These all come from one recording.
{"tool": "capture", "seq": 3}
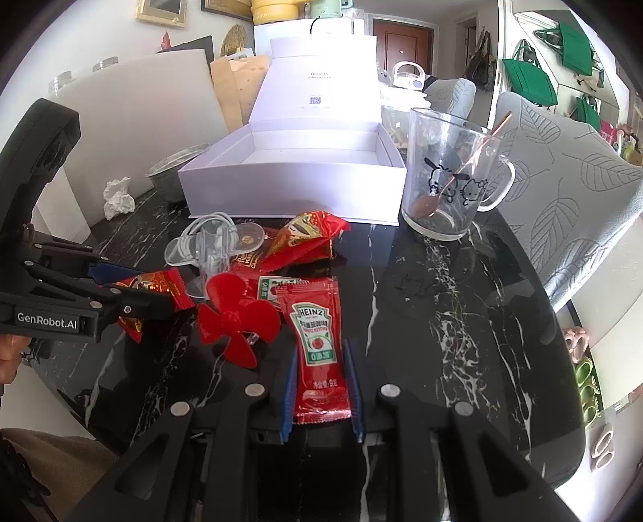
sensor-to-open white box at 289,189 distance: 0.213 m
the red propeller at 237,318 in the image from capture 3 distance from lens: 0.126 m
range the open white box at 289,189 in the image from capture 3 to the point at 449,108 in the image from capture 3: 0.598 m
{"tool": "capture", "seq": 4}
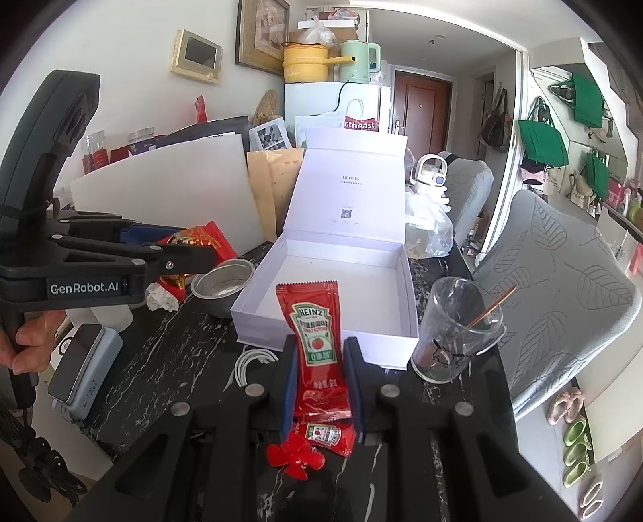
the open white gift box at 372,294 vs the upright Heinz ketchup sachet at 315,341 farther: The open white gift box
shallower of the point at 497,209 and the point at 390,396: The point at 390,396
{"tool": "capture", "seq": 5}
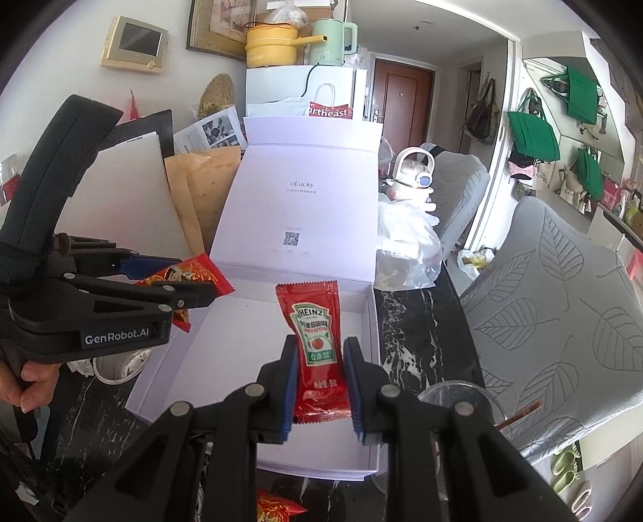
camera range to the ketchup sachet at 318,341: 0.115 m
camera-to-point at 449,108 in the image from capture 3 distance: 0.482 m
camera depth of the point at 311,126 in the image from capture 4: 0.722 m
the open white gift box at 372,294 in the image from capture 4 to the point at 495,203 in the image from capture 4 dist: 1.967 m
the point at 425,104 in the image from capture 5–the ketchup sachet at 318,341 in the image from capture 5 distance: 4.177 m
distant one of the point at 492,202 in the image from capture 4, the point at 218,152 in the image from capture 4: The point at 492,202 in the image from capture 4
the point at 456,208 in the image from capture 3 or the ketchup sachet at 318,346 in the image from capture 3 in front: The ketchup sachet at 318,346 in the image from capture 3
